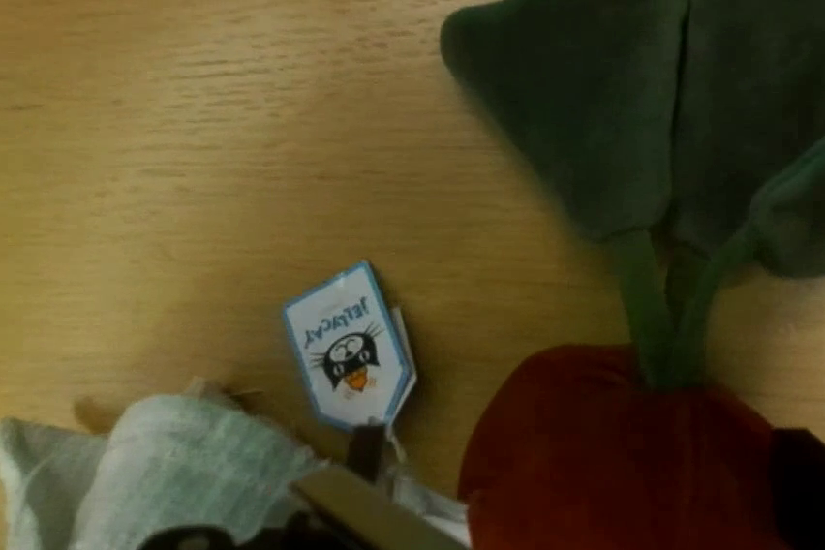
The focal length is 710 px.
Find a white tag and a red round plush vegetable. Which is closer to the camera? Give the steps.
White tag: at (357, 371), depth ≈ 20.5 cm
Red round plush vegetable: at (616, 475), depth ≈ 16.9 cm
Depths: 16.9 < 20.5
Answer: red round plush vegetable
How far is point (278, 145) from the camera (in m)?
0.213
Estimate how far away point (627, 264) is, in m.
0.184
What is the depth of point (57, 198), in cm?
23.3
